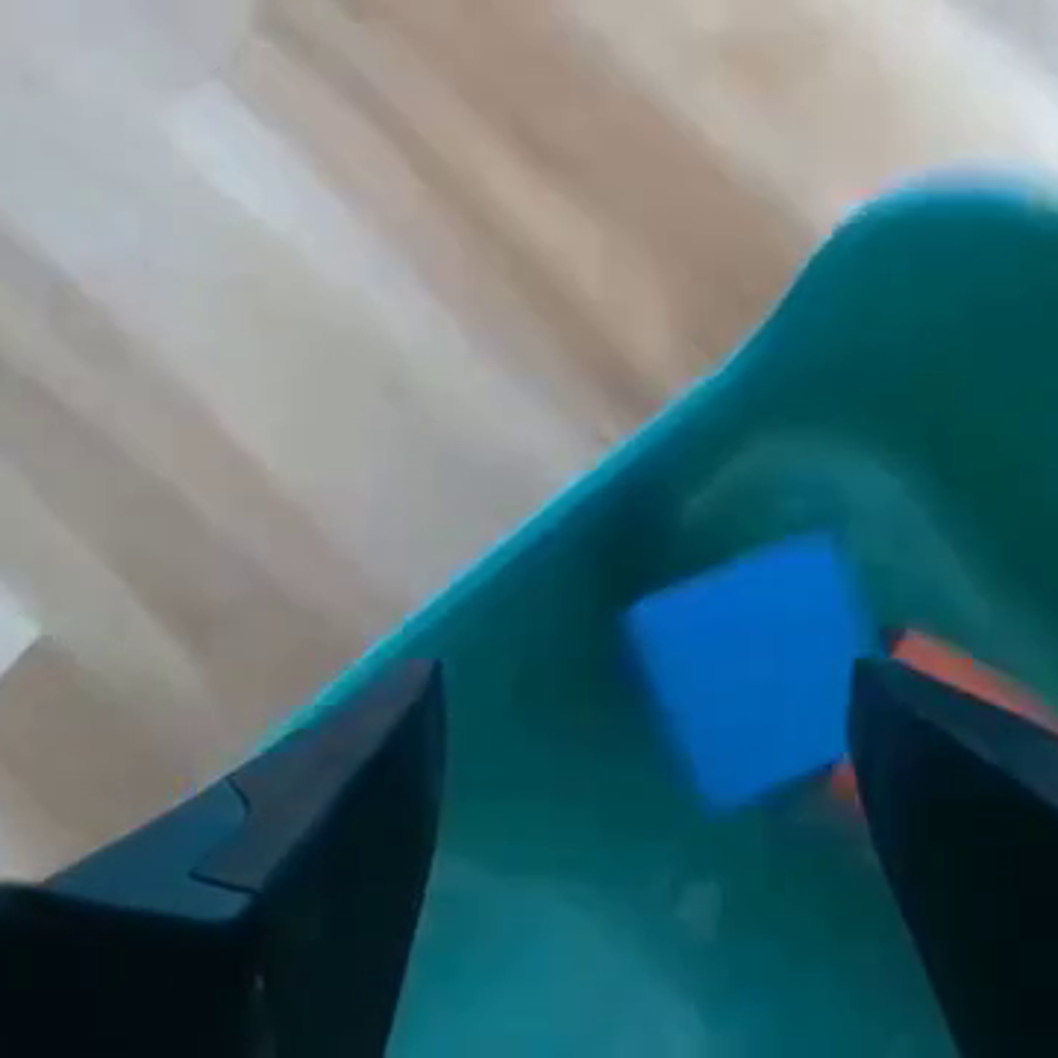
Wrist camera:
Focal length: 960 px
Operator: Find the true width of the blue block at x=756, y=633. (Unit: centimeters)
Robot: 3.4cm
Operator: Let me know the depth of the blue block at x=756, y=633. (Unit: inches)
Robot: 5.7in
